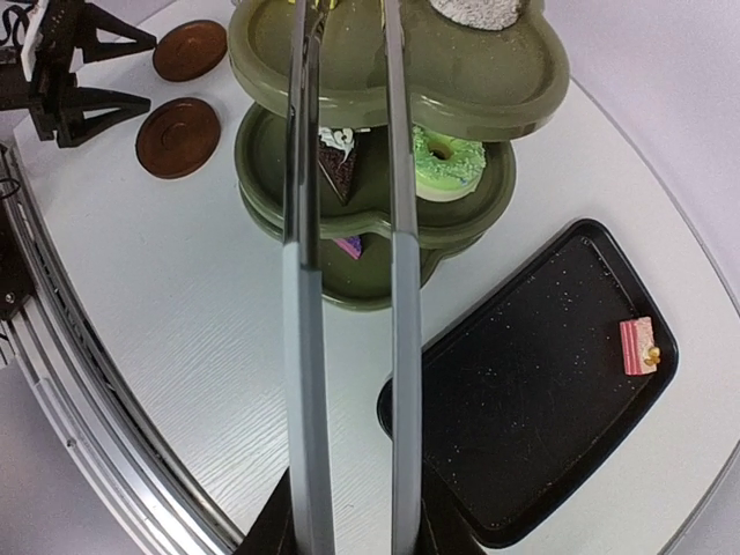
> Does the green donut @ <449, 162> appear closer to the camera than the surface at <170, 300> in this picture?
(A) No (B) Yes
(B) Yes
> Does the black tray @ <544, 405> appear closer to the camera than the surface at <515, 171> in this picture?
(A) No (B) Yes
(A) No
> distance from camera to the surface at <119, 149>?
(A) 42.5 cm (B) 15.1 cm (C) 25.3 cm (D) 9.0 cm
(A) 42.5 cm
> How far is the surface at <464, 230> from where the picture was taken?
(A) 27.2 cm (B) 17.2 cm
(A) 27.2 cm
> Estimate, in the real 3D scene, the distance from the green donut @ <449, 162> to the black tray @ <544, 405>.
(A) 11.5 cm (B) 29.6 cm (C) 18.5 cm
(B) 29.6 cm
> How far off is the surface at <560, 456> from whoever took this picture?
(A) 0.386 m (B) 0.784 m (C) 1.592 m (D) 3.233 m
(A) 0.386 m
